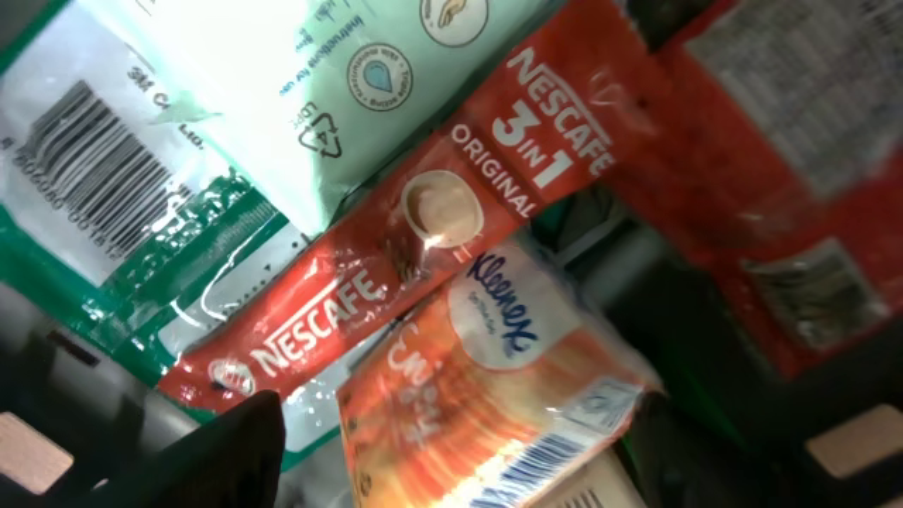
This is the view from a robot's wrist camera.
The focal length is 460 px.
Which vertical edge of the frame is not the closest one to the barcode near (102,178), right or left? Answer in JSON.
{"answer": "right"}
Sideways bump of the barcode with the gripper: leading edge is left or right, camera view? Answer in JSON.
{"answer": "left"}
